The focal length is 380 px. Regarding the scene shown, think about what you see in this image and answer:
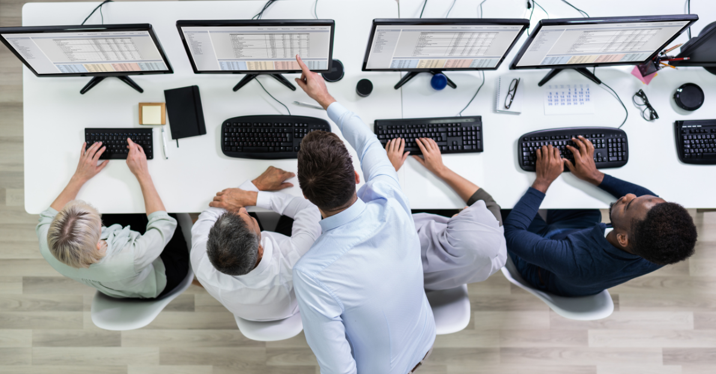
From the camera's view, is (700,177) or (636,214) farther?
(700,177)

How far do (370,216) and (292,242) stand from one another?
47 centimetres

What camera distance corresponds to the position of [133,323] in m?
1.65

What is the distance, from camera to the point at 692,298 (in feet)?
7.64

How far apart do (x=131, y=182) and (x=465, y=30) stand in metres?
1.59

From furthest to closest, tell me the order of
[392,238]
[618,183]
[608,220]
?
[608,220] → [618,183] → [392,238]

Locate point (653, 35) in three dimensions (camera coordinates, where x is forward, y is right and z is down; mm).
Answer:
(1532, 1191, -612)

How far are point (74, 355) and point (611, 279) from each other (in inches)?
117

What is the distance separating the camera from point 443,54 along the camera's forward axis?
1624 mm

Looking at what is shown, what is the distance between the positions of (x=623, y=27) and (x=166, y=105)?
195cm

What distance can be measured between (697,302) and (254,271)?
2.65m

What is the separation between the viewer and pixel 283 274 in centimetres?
151

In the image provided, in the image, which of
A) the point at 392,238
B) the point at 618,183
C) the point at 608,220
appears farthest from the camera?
the point at 608,220

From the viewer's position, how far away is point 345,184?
119 centimetres

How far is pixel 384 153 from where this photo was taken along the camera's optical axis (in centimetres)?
147

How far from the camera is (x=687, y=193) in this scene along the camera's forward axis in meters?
1.77

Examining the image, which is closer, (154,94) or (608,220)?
(154,94)

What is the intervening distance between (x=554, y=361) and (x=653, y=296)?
0.72 meters

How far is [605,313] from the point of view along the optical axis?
1.63m

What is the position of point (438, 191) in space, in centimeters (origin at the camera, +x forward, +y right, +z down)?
(177, 37, 2)

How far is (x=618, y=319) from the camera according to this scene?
234 centimetres

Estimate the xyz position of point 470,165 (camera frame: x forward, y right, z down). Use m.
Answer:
(1.78, 0.53, -0.10)
